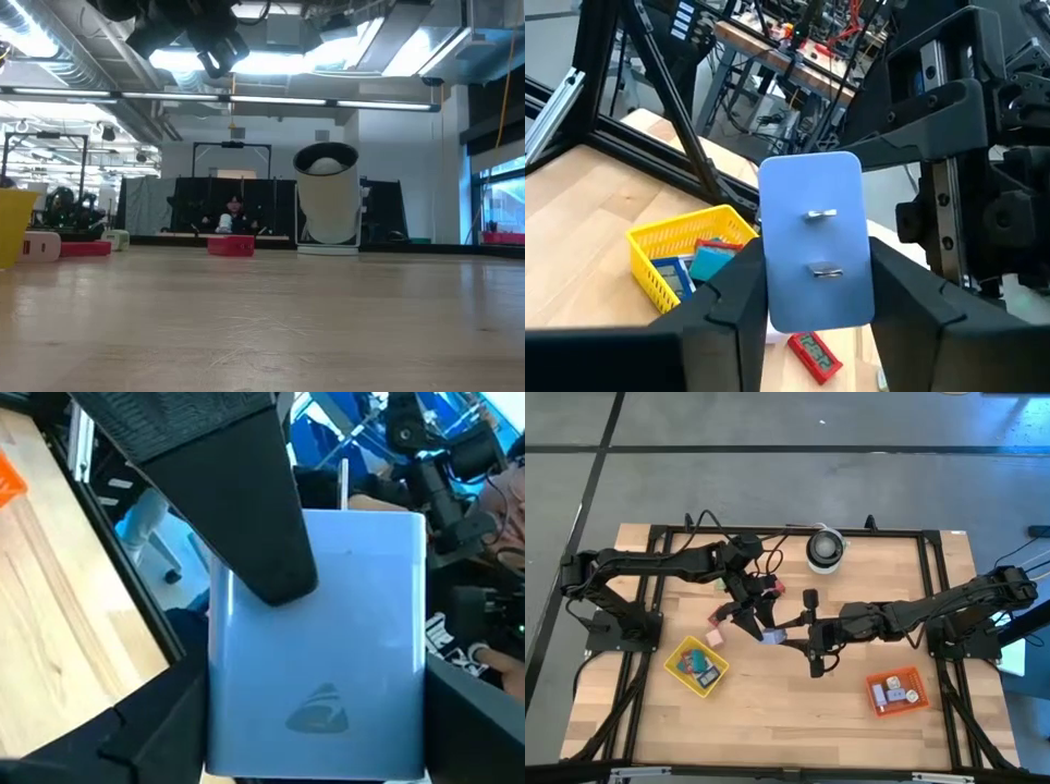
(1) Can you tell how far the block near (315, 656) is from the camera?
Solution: 9.4 centimeters.
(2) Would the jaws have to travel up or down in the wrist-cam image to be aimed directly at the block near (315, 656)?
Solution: Up.
